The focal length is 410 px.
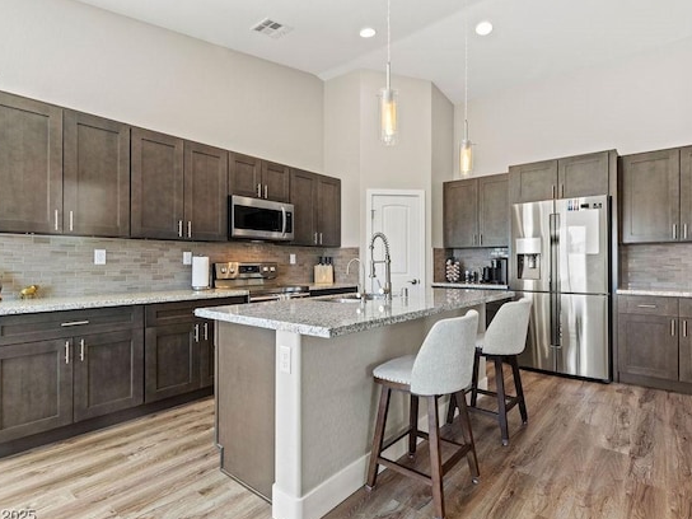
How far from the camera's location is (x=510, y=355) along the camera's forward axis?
9.23 ft

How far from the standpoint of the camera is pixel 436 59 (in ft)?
15.8

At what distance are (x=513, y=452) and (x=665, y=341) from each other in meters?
2.32

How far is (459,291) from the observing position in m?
3.25

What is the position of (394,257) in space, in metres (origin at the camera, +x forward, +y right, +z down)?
(5.26, 0.64, -0.03)

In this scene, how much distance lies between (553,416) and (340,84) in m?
4.58

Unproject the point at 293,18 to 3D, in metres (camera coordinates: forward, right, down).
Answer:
(4.04, -0.50, -2.36)

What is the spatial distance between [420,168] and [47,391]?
4.35 metres

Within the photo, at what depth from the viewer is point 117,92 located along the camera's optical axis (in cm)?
375

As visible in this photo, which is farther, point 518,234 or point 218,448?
point 518,234

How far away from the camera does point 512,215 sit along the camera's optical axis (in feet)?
15.2

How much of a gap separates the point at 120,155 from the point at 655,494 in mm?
4127

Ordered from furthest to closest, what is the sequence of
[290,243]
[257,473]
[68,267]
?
[290,243]
[68,267]
[257,473]

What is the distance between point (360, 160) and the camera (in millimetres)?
5241

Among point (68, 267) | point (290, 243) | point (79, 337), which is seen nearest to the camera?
point (79, 337)

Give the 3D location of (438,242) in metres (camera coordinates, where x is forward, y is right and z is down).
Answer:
(5.58, 1.28, -0.24)

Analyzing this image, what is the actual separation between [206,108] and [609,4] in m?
4.06

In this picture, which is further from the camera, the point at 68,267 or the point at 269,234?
the point at 269,234

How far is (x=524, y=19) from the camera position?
3983 mm

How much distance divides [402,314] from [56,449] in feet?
7.97

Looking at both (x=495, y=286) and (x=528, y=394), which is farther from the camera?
(x=495, y=286)

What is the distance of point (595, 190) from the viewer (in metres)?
4.10

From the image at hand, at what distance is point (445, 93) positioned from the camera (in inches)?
222
